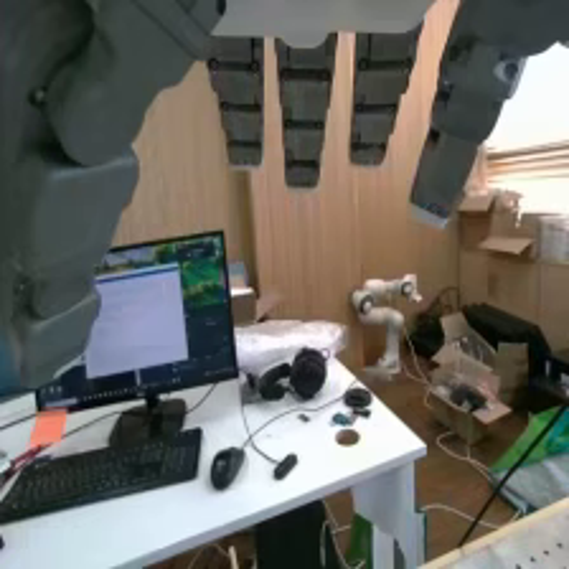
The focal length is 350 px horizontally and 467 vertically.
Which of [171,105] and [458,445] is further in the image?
[171,105]

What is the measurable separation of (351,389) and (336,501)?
0.945 meters

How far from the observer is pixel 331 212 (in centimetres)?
271.7

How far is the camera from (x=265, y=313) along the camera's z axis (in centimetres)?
215.5

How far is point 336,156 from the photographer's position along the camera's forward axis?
269.6 cm

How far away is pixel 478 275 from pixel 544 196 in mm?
671

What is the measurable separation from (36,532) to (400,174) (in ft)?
9.512

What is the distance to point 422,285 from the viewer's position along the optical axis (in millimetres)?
3144

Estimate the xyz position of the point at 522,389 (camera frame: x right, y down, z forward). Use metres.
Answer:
(1.503, 0.516, 2.218)

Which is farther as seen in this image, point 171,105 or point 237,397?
point 171,105

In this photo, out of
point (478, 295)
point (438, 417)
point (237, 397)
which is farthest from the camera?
point (478, 295)

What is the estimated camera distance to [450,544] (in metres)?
1.492

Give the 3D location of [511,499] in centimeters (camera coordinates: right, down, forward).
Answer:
(104.3, 75.9, 161.0)

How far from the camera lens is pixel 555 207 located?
8.683 ft

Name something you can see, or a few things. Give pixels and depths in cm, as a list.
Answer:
- monitor (158,323): 97.2 cm

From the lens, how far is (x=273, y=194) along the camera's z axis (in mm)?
2564

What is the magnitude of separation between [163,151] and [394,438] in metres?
2.256

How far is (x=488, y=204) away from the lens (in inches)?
112.59
